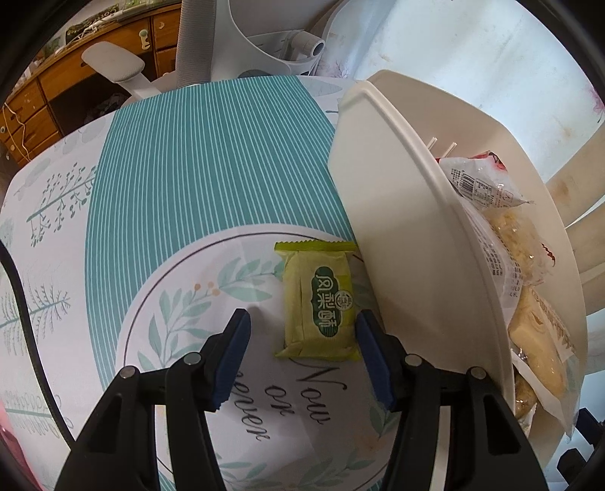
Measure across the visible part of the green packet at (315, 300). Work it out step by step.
True span ≈ 3.6 cm
Endpoints: (285, 300), (353, 300)
Span in pixels = 353 - 285 = 68 px
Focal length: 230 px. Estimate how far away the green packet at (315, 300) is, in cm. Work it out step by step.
Depth = focal length * true span / span in pixels = 230 * 3.6 / 68 = 12.2 cm
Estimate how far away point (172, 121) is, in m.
0.169
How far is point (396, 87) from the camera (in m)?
0.122
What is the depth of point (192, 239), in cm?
13.5
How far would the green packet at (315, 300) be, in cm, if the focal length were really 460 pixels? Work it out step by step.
Depth = focal length * true span / span in pixels = 460 * 3.6 / 68 = 24.4 cm
